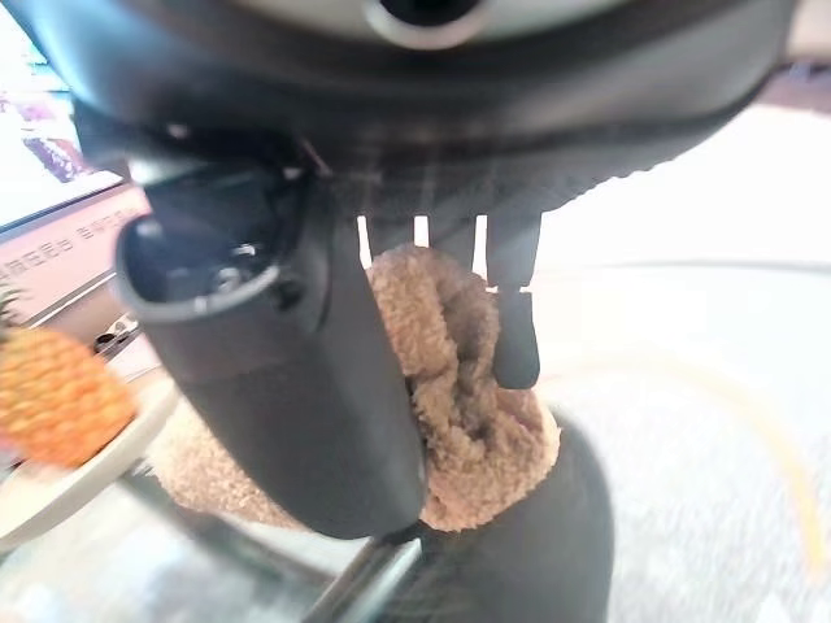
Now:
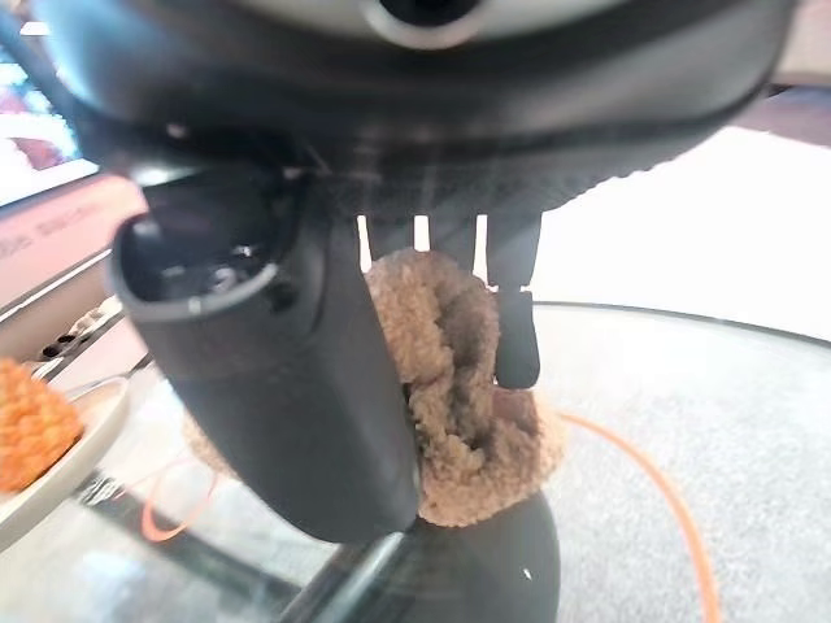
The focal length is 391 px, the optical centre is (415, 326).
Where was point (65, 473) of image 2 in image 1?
[126, 445]
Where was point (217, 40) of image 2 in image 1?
on the gripper
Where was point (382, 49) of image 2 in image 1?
on the gripper
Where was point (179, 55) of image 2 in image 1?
on the gripper
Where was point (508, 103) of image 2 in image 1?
on the gripper
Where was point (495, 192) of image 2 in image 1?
on the gripper
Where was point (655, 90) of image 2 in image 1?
on the gripper
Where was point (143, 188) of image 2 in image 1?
on the gripper
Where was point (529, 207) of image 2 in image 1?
on the gripper
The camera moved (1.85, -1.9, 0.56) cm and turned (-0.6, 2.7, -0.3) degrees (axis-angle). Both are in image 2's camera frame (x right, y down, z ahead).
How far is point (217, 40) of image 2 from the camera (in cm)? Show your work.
Match in image 1: it moves with the camera, so can't triangulate
Depth by eye ≈ 3.9 cm
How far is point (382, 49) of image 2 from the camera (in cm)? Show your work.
Match in image 1: it moves with the camera, so can't triangulate
Depth by eye ≈ 4.1 cm
